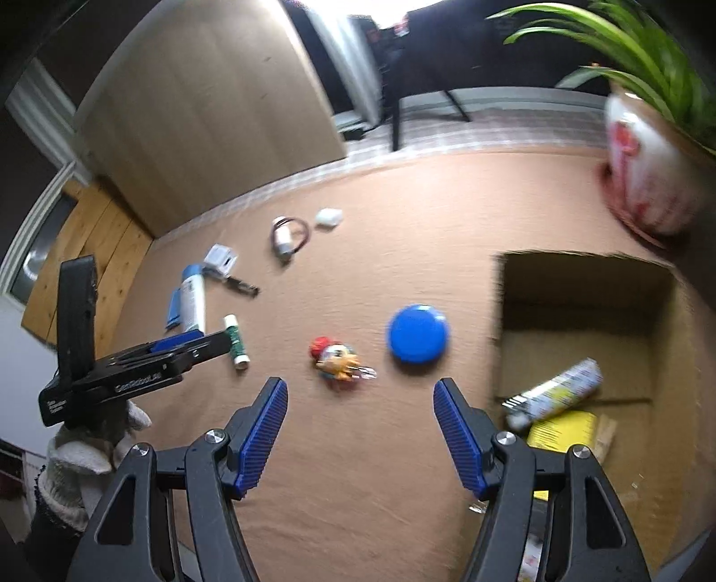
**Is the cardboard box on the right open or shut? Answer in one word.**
Open

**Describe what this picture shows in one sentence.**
A gripper with blue-padded fingers is held over a brown-covered table with small objects scattered on it, a cardboard box and a potted plant on the right, and a gloved hand holding another device on the left.

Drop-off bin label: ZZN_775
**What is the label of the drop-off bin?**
The drop-off bin label is ZZN_775.

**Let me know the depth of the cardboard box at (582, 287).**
It's roughly 157 mm from the lens.

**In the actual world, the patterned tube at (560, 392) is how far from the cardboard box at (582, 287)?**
Close to 79 mm.

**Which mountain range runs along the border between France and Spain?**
The Pyrenees

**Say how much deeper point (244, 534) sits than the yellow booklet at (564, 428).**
Around 46 mm, I think.

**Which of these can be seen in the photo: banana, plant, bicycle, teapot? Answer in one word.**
Plant

